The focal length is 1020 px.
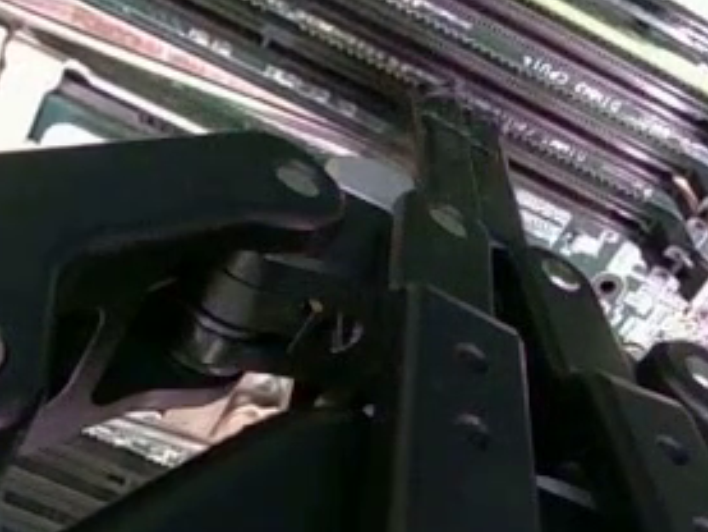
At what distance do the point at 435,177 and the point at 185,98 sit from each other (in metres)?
0.048

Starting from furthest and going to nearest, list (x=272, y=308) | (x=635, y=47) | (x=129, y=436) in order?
(x=129, y=436) > (x=635, y=47) > (x=272, y=308)

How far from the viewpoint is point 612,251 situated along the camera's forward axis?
0.579 feet

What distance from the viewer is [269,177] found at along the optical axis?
0.114 meters

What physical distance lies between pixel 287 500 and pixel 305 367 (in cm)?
3.7

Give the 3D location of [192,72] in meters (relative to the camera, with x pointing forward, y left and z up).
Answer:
(0.161, 0.026, 0.031)

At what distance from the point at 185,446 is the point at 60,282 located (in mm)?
120

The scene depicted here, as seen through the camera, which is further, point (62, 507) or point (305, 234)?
point (62, 507)

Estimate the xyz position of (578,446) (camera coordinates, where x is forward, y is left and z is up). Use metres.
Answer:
(0.100, -0.022, -0.018)

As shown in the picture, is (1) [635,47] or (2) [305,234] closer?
(2) [305,234]

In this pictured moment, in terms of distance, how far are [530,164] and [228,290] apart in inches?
2.81

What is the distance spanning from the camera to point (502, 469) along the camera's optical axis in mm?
83

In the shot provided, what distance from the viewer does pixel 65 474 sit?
0.205 meters

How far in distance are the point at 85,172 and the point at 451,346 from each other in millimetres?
39

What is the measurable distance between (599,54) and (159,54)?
6.9 cm

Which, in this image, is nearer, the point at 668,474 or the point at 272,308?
the point at 668,474

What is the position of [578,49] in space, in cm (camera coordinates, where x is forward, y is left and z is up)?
(15.5, -3.5, 3.4)

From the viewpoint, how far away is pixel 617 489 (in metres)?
0.091

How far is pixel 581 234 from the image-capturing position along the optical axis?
175 millimetres

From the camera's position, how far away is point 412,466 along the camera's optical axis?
0.256ft

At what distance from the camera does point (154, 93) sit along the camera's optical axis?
162 millimetres

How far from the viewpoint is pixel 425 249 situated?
0.378 feet

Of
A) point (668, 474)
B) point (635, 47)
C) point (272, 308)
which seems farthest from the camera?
point (635, 47)
